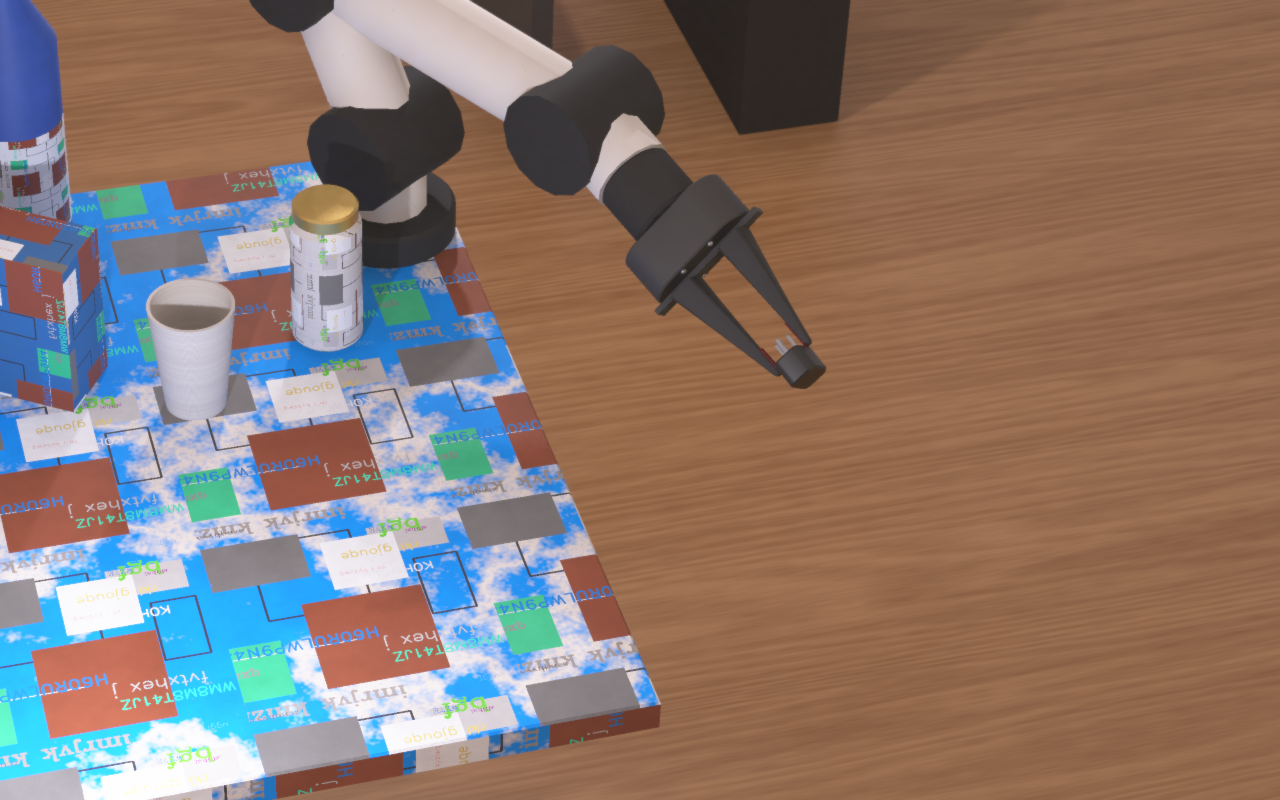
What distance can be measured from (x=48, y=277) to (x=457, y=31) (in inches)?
16.65

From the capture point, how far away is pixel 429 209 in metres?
2.943

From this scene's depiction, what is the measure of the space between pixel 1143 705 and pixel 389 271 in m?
1.367

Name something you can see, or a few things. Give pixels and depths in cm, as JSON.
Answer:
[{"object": "jar", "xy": [326, 268], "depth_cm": 276.3}]

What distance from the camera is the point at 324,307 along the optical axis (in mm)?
2790

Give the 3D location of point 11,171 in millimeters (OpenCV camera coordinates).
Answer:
(-558, -203, 2810)

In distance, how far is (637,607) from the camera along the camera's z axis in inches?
156.29

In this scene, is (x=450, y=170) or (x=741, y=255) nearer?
(x=741, y=255)

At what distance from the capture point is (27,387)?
9.013ft

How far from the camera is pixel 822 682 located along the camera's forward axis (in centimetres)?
388.2

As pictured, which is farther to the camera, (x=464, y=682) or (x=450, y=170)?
(x=450, y=170)

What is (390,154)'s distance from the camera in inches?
112.09

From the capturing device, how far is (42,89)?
2.773 meters

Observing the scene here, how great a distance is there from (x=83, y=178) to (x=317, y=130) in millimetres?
1816

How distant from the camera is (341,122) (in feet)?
9.353

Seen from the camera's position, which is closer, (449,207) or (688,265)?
(688,265)

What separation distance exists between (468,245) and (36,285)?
188.8 centimetres

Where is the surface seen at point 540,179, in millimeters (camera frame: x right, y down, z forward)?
(-88, -195, 2803)
